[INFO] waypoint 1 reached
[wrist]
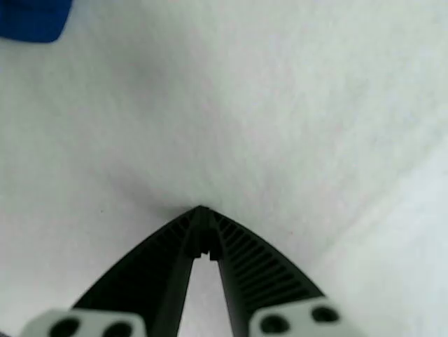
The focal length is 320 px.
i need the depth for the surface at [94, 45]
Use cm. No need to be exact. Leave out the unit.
10
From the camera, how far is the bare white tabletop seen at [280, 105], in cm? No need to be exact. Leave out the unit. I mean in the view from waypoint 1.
10
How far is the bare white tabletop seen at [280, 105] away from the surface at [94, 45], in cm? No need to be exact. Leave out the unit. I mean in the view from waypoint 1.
6
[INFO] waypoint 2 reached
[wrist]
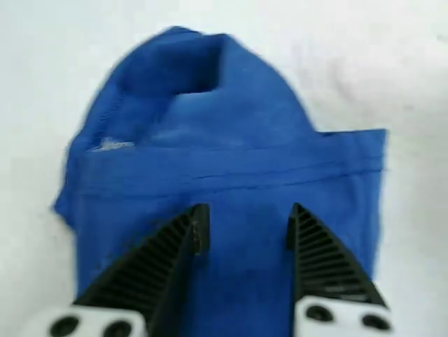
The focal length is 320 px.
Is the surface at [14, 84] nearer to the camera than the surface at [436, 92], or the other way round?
surface at [436, 92]
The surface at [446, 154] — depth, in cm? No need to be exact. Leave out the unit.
17
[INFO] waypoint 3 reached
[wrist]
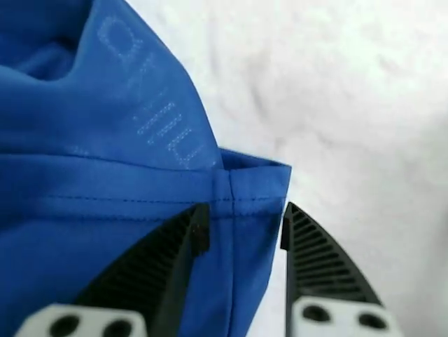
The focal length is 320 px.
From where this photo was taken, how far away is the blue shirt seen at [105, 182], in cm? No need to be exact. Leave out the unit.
13
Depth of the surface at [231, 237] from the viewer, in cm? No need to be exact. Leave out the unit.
14
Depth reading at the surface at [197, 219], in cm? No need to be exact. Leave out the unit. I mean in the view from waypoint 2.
12
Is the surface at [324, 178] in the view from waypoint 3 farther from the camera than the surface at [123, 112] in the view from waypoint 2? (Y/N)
N.
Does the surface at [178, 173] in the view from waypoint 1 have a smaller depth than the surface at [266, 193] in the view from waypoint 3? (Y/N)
Y.
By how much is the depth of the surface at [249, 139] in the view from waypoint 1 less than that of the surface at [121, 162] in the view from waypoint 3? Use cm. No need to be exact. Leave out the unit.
3
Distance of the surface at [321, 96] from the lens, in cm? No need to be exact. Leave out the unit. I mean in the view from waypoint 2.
19
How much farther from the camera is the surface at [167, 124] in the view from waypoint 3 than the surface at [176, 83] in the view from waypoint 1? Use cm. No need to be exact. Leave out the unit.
3
